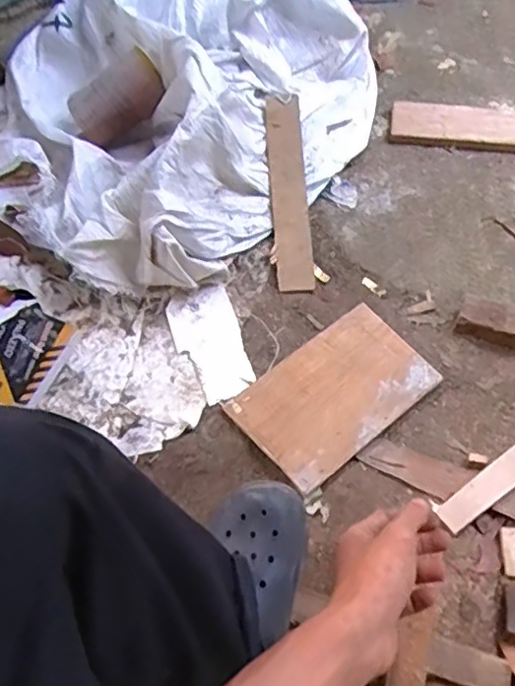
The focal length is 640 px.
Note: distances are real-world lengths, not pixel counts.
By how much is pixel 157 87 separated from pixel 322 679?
1.011m

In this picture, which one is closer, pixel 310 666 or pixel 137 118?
pixel 310 666

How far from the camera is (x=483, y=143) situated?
1.168m

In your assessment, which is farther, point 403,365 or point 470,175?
point 470,175

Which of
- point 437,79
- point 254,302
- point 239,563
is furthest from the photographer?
point 437,79

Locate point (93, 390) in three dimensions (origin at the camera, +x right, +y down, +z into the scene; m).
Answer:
(-0.240, 0.069, 0.948)

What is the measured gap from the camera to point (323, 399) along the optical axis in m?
0.903

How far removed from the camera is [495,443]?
2.851 ft

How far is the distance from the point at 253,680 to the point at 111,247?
733 mm

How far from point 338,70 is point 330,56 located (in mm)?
32

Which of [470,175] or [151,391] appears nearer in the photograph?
[151,391]

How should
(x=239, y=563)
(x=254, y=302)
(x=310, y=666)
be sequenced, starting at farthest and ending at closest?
(x=254, y=302)
(x=239, y=563)
(x=310, y=666)

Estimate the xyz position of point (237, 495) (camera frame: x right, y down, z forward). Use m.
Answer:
(-0.022, 0.171, 0.733)

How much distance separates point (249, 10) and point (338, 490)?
0.964 meters

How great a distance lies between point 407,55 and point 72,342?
37.34 inches

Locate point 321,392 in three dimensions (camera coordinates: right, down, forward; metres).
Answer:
(0.091, 0.070, 0.908)

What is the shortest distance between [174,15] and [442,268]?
757mm

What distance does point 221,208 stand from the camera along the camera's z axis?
3.464ft

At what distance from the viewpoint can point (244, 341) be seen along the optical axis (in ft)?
3.182

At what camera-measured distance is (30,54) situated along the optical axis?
130.5 centimetres

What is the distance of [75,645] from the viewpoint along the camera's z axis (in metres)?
0.340

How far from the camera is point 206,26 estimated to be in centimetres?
126.7

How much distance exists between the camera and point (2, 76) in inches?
52.87
